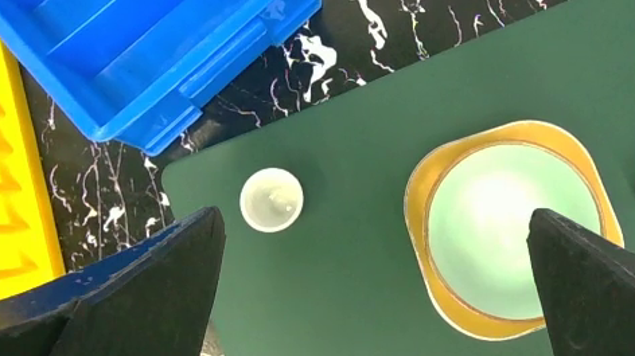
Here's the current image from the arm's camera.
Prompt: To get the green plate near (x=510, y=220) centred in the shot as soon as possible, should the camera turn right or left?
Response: right

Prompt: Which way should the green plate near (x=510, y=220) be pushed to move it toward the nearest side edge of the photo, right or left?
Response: right

